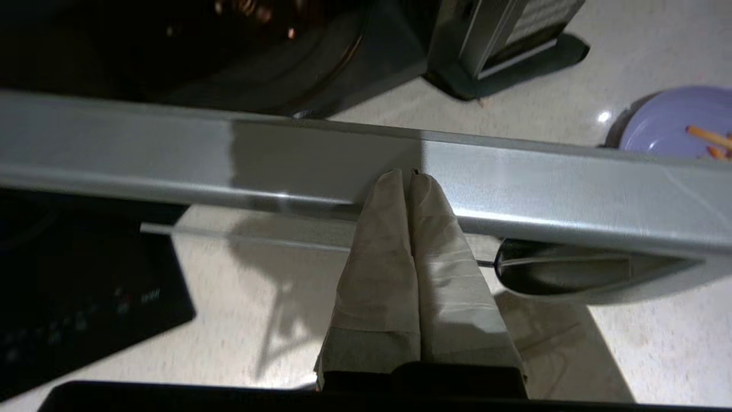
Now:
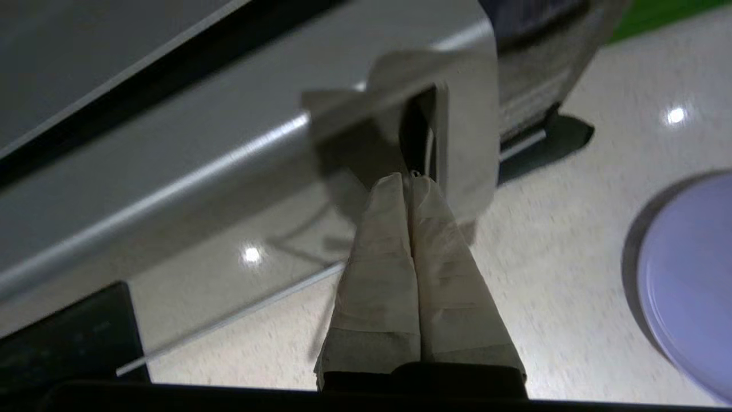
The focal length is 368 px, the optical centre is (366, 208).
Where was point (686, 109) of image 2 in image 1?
out of view
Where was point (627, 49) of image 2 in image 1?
out of view
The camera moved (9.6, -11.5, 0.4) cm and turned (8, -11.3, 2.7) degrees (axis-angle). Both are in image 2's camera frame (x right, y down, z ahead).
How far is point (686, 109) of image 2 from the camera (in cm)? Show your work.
In image 1: out of view, so can't triangulate
Depth ~ 33.5 cm
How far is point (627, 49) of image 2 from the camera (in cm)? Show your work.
In image 1: out of view, so can't triangulate
Depth ~ 35.8 cm
